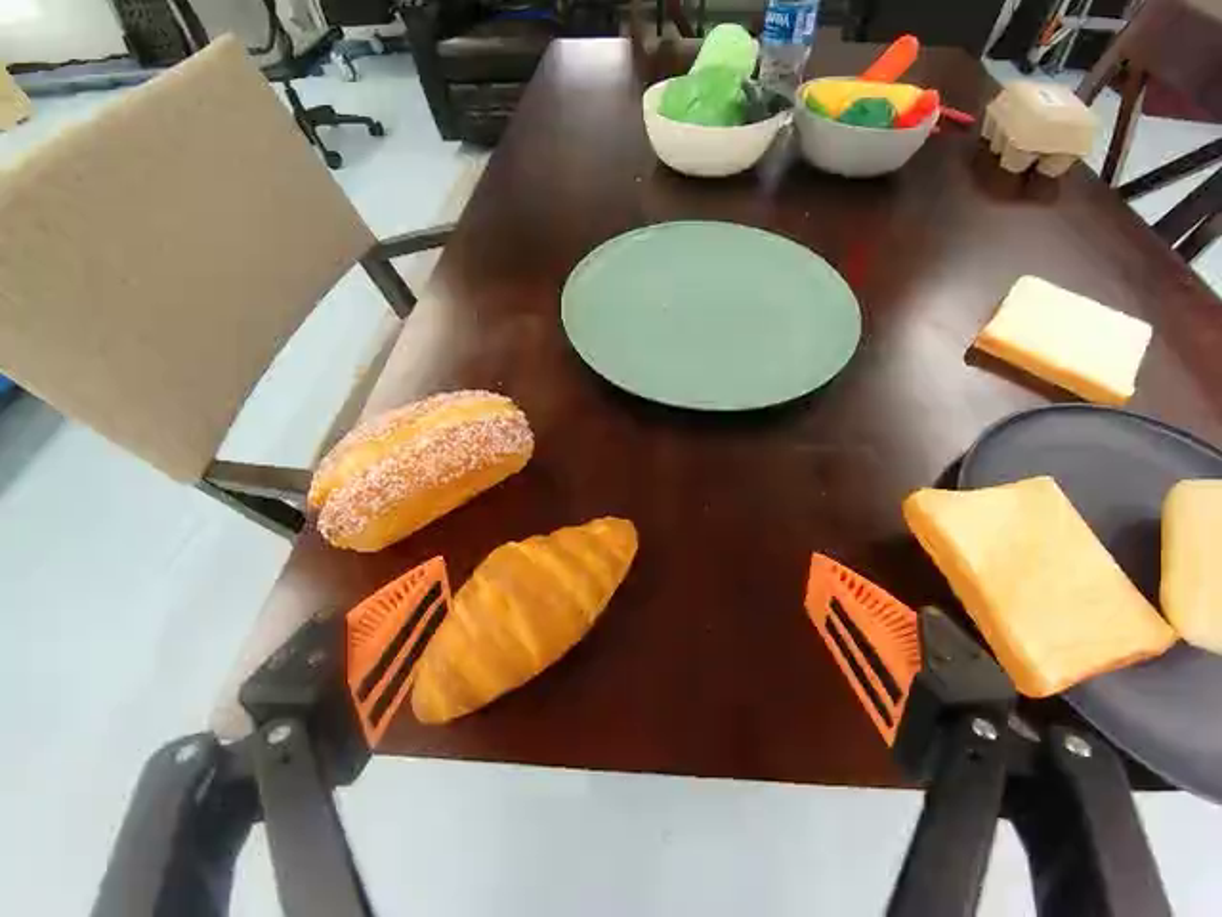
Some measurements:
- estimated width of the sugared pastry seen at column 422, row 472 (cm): 7
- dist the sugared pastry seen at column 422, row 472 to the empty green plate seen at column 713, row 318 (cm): 27
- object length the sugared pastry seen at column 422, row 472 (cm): 13
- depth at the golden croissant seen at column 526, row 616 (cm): 22
